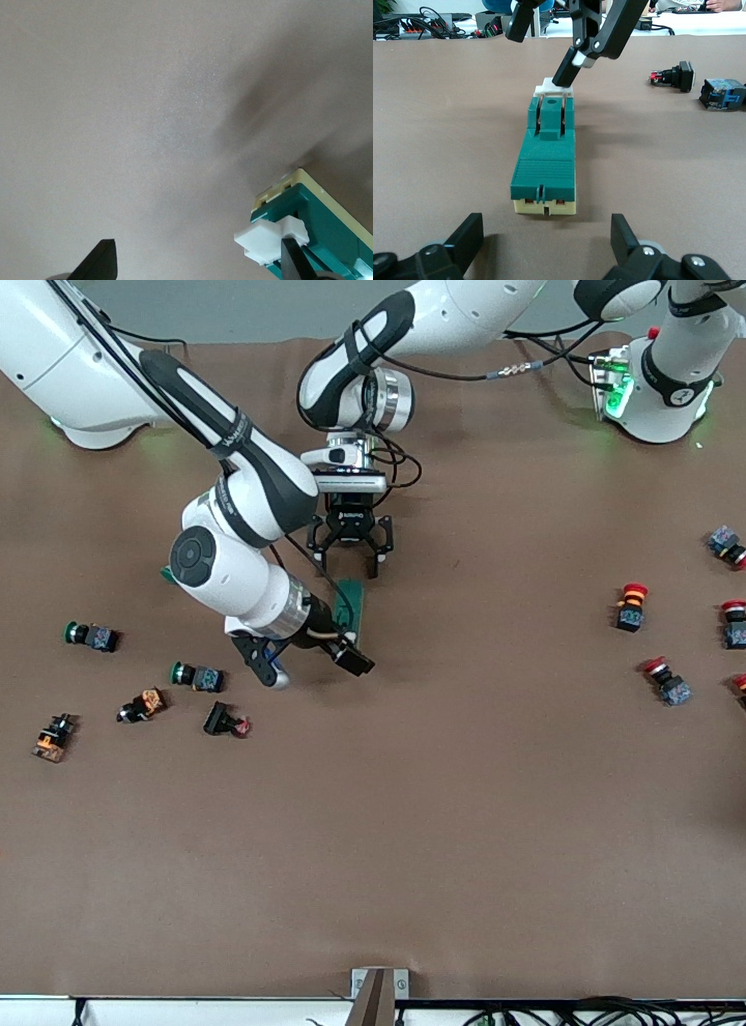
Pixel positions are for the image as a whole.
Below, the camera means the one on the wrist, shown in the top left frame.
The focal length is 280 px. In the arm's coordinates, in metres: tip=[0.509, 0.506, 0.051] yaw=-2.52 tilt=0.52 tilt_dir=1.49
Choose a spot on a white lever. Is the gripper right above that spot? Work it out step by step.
White lever: at (266, 238)
Going straight down, the gripper lands at: (226, 188)
Error right in the picture ~ 0.038 m
Error up in the picture ~ 0.012 m, ignoring height (the point only appears below the landing spot because of the viewpoint)
Picture right, in the arm's axes = (cos(yaw), sin(yaw)) = (cos(-2.52), sin(-2.52)) = (-0.813, -0.582)
Picture up, in the arm's axes = (-sin(yaw), cos(yaw)) = (0.582, -0.813)
Move = error right * picture right + error up * picture up = 0.038 * (-0.813, -0.582) + 0.012 * (0.582, -0.813) = (-0.024, -0.032) m
Target = tip + move = (0.509, 0.506) + (-0.024, -0.032) = (0.485, 0.474) m
Length of the move = sqrt((-0.024)**2 + (-0.032)**2) = 0.040 m
Lined up (within 0.02 m)? 0.040 >= 0.02, so no
